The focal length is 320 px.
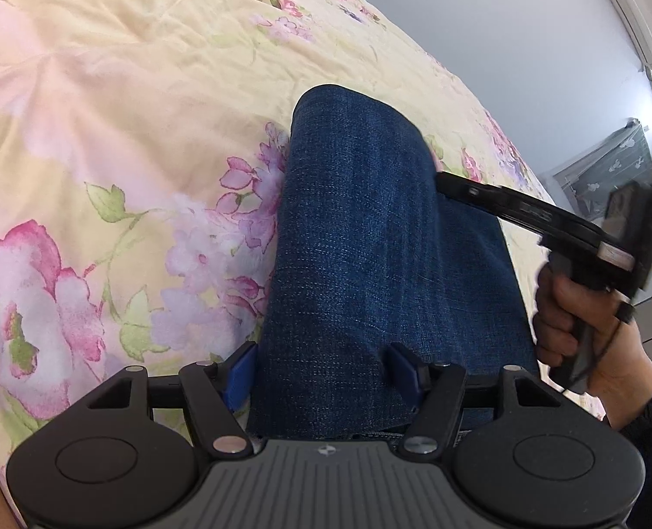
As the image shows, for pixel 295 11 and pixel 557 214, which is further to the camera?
pixel 295 11

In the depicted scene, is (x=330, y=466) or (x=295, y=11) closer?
(x=330, y=466)

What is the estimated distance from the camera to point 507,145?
908 millimetres

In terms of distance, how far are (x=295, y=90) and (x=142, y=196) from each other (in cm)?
19.0

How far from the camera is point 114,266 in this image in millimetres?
122

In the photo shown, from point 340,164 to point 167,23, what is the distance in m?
0.21

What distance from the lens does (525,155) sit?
7.109 feet

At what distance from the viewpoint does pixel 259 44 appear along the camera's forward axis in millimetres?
269

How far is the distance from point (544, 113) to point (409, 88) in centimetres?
216.1

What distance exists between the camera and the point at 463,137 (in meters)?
0.56

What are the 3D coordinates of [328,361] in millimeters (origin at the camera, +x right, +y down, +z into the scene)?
(1, 37, 120)

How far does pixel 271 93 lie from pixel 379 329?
0.22m

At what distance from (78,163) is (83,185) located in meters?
0.01

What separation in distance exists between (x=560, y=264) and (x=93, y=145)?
31.3cm

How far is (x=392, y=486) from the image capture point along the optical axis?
48 mm

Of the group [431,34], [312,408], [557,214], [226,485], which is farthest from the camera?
[431,34]

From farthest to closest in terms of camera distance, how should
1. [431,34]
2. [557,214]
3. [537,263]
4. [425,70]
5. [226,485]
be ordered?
[431,34]
[425,70]
[537,263]
[557,214]
[226,485]

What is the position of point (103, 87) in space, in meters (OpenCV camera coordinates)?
(-0.135, -0.109, 0.140)

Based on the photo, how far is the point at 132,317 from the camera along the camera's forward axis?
0.395 ft

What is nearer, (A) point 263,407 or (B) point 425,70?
(A) point 263,407

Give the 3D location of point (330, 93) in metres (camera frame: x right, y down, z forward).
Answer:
(0.003, -0.112, 0.191)

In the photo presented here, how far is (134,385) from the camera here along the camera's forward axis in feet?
0.26

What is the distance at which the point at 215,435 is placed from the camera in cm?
6.2
